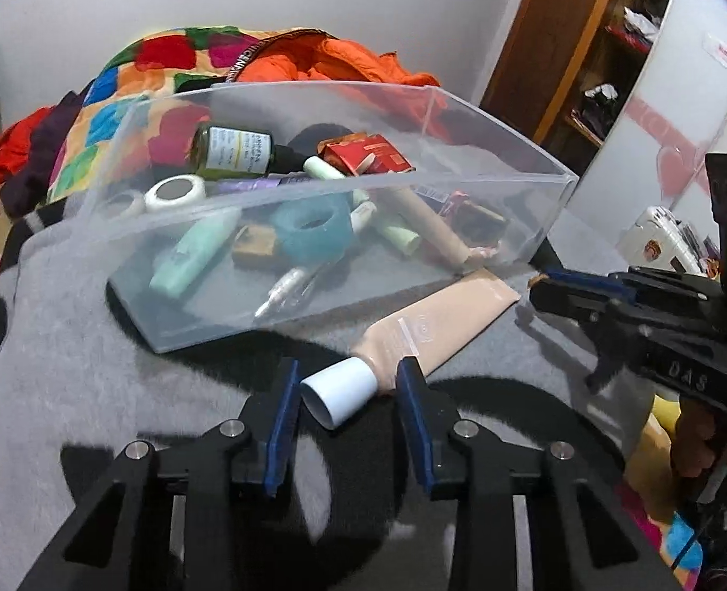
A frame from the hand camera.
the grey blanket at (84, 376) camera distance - 0.106 meters.
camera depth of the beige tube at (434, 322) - 0.152 meters.
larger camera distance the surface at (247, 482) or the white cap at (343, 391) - The white cap at (343, 391).
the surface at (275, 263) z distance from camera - 0.117 meters.
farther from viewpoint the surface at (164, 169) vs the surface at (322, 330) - The surface at (164, 169).
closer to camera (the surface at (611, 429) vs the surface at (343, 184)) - The surface at (343, 184).
